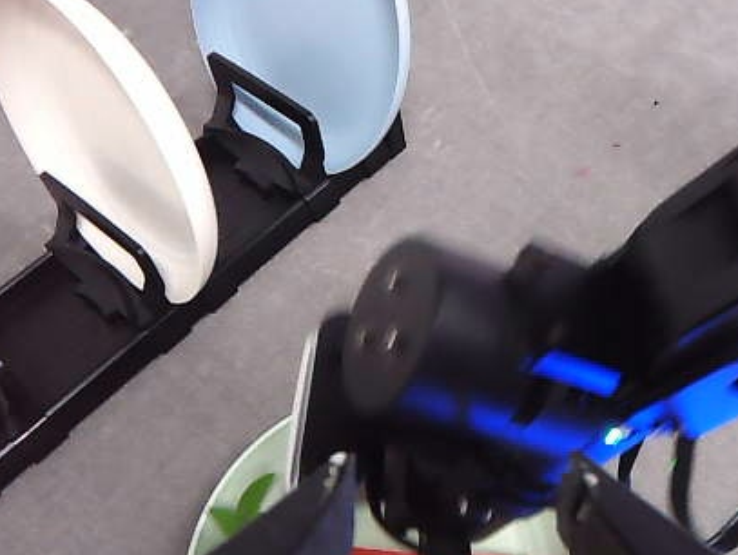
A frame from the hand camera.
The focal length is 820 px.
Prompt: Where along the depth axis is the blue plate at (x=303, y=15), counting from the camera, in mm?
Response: Maybe 566 millimetres.

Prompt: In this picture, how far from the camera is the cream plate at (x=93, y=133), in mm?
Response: Its depth is about 552 millimetres.

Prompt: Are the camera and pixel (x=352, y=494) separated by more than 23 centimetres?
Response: no

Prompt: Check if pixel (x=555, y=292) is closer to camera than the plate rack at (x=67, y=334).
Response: yes

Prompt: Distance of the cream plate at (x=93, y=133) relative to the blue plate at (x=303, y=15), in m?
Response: My estimate is 0.156 metres.

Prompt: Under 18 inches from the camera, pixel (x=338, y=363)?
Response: yes

